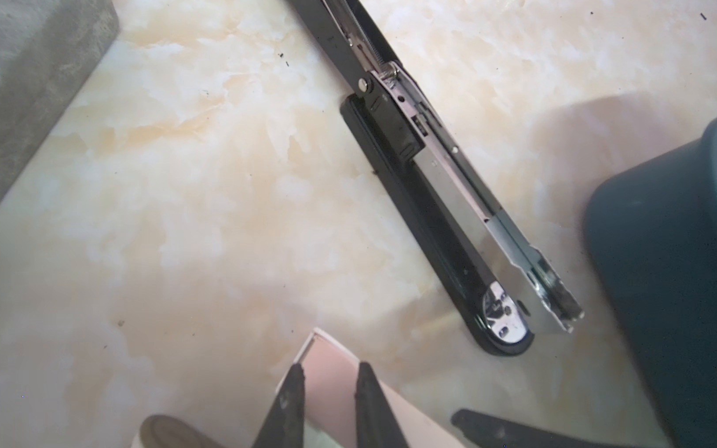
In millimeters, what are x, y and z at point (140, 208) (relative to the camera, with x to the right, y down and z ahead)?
(-96, -7, 120)

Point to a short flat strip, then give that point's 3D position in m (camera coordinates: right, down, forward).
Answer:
(329,352), at (-0.012, 0.045, 0.114)

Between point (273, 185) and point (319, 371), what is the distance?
3.18 inches

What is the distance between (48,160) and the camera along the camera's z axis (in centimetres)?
11.1

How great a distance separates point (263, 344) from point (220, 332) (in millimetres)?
19

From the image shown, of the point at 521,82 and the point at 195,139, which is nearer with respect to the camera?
the point at 195,139

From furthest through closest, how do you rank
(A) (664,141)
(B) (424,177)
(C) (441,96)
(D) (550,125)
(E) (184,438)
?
(A) (664,141)
(D) (550,125)
(C) (441,96)
(B) (424,177)
(E) (184,438)

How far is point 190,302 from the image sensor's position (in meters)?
0.120

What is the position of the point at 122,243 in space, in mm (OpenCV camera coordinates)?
(-100, 8, 115)

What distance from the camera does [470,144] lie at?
0.626ft

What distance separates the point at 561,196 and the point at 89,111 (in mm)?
268

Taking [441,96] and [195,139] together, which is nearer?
[195,139]

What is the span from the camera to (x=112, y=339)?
10.8 centimetres

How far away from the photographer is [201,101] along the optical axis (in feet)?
0.456

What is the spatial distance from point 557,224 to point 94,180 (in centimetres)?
25.2

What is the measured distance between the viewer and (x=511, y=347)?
0.516ft

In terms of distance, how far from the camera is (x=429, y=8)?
0.207 metres

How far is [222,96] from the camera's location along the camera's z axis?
0.143 meters
